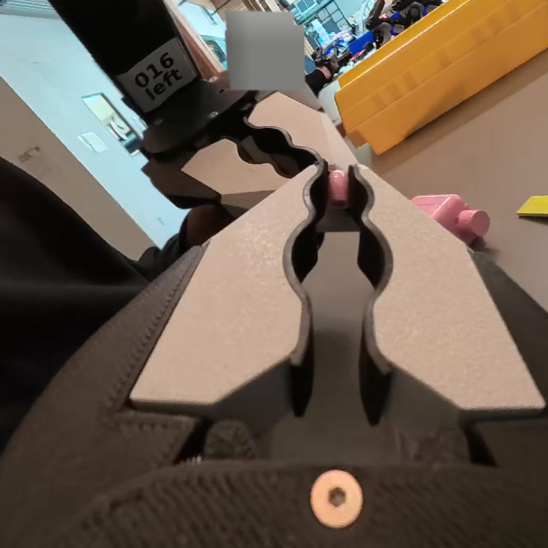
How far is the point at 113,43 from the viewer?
0.206m

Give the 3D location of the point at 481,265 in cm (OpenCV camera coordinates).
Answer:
(4.4, -0.2, 8.5)

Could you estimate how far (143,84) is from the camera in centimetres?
23.1

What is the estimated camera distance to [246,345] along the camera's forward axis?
7.7 centimetres

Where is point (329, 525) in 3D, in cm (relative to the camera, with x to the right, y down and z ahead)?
(0.7, 2.8, 5.4)

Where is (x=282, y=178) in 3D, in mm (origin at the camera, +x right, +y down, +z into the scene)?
(4, -40, 169)

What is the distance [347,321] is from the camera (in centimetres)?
29.3

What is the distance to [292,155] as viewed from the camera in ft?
0.603

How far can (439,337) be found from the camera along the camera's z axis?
0.074m

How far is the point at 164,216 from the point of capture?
4485mm

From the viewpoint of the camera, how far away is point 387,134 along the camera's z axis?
515 mm

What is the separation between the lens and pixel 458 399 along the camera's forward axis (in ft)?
0.213
